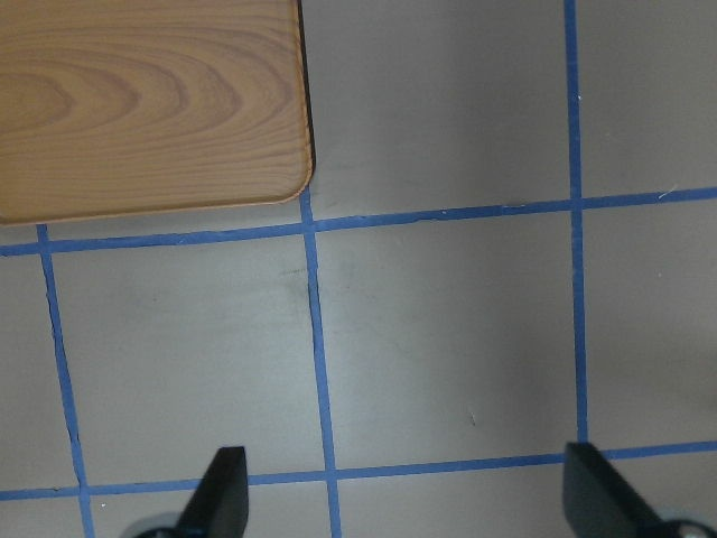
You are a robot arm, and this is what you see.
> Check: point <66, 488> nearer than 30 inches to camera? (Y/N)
Y
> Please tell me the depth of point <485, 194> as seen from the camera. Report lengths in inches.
18.2 inches
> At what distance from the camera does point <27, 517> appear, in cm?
50.8 centimetres
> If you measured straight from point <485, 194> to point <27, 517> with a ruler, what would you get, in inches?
21.3 inches
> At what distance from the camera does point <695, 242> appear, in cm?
46.7 centimetres
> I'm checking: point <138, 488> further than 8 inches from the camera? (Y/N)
Y
